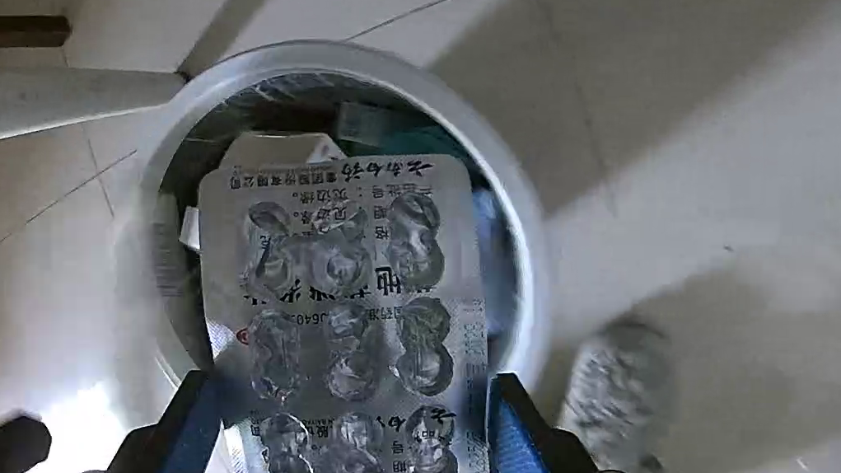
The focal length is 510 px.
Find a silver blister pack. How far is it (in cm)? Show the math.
Location: (343, 283)
Opposite edges: (231, 382), (486, 363)
Apparent size = √((486 - 231)² + (382 - 363)²) = 256 px
True size ≈ 6.1 cm
Depth = focal length × true size / apparent size = 510 × 6.1 / 256 = 12.2 cm
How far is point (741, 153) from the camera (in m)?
0.367
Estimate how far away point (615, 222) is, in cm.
43.1
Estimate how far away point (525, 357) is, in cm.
22.4
